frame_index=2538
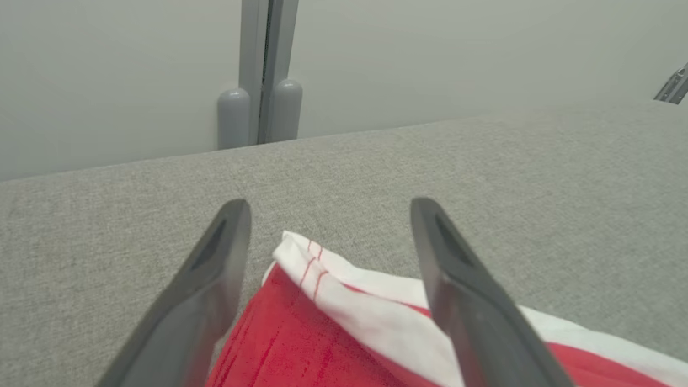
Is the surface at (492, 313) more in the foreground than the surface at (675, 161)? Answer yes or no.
Yes
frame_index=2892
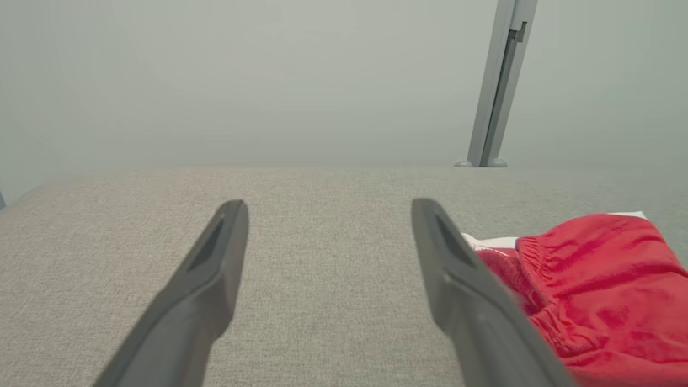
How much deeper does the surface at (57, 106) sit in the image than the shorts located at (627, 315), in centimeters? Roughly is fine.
49 centimeters
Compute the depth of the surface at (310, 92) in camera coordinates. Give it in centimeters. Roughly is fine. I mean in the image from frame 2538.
55 centimeters
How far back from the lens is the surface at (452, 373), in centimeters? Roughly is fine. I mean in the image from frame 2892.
25 centimeters
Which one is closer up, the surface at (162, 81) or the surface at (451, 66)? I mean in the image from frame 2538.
The surface at (162, 81)
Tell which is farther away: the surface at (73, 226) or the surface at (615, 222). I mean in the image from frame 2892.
The surface at (73, 226)
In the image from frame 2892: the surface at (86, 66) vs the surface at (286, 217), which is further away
The surface at (86, 66)
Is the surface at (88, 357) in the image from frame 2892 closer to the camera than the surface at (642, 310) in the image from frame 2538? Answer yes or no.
No
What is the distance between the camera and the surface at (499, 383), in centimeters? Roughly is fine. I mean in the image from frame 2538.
6 centimeters
